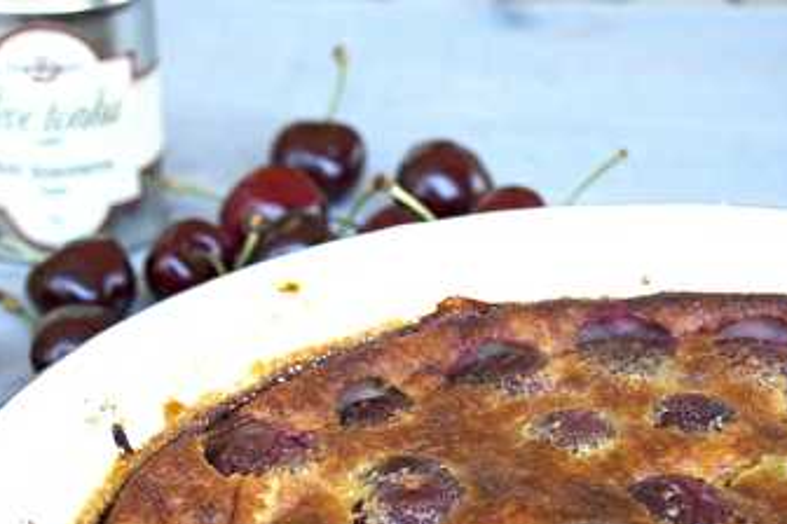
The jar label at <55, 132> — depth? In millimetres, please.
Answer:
about 594mm
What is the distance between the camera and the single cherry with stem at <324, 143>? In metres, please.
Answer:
about 0.644m
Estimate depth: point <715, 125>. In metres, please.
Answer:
about 0.692m
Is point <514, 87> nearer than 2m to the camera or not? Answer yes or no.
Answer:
yes
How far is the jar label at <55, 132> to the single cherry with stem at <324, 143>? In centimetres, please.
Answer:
about 8.0cm
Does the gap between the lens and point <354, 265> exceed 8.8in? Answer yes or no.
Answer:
yes
